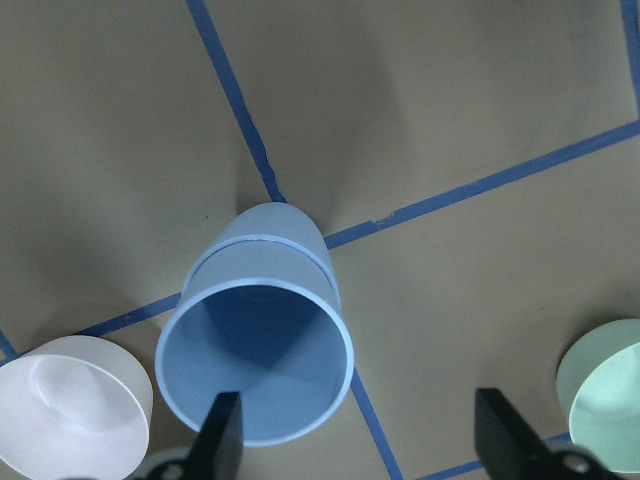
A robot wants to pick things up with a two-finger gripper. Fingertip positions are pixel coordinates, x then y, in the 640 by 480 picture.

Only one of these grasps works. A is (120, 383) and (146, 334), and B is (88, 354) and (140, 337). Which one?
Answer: A

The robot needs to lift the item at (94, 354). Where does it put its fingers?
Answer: [[74, 303], [89, 368]]

